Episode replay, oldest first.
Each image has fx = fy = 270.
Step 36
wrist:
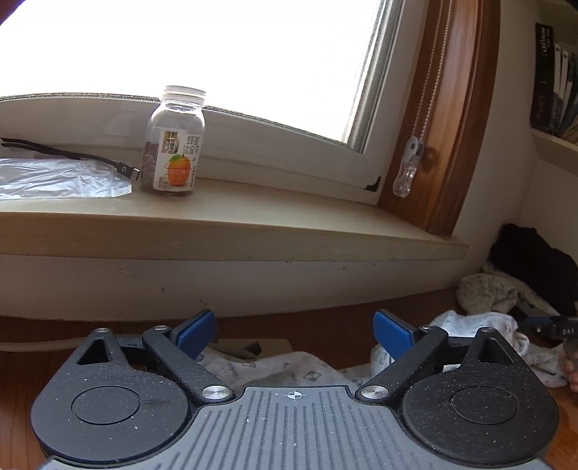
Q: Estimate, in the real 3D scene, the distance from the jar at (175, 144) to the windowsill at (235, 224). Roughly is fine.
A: Close to 8 centimeters.
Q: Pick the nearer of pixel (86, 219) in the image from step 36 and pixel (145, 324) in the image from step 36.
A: It's pixel (86, 219) in the image from step 36.
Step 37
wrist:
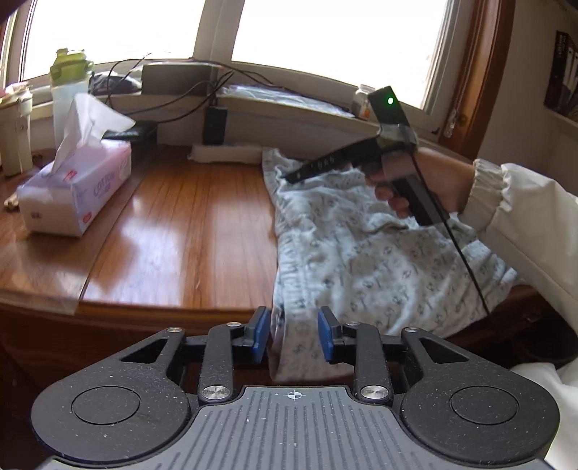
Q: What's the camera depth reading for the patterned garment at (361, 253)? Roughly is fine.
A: Its depth is about 29 centimeters.
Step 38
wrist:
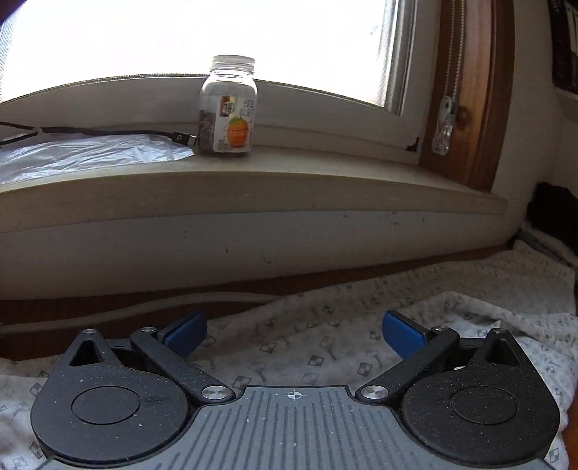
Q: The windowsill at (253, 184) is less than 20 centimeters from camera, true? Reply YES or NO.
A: YES.
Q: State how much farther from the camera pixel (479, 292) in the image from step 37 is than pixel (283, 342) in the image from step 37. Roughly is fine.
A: 8 centimeters.
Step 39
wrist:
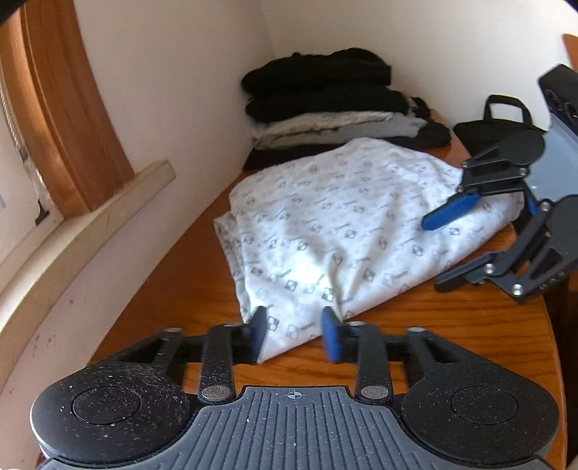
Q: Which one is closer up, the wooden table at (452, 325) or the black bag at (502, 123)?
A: Looks like the wooden table.
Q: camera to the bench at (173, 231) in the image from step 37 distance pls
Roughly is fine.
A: Close to 27 centimeters.
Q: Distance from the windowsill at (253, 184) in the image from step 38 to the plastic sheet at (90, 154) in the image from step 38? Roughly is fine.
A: roughly 13 centimeters
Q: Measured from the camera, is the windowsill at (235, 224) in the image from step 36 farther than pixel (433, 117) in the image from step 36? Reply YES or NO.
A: NO.
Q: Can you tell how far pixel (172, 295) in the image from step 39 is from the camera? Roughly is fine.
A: Its depth is about 28 centimeters.
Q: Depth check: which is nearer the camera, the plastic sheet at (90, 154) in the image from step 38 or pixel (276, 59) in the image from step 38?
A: It looks like the plastic sheet at (90, 154) in the image from step 38 is nearer.
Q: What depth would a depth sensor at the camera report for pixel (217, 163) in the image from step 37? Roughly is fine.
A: It's 45 centimeters away.
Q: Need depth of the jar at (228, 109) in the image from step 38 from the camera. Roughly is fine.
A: Depth: 18 centimeters.
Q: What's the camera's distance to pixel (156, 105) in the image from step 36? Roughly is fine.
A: It's 22 centimeters away.
